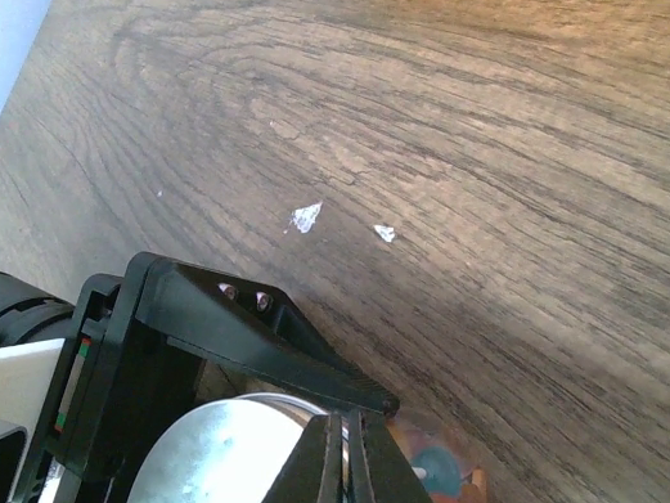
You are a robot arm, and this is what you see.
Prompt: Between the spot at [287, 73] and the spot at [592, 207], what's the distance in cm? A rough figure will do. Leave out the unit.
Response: 16

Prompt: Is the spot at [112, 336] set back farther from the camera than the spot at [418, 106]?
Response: No.

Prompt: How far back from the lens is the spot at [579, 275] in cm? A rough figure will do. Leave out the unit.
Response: 14

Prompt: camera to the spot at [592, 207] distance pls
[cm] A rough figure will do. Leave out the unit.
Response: 14

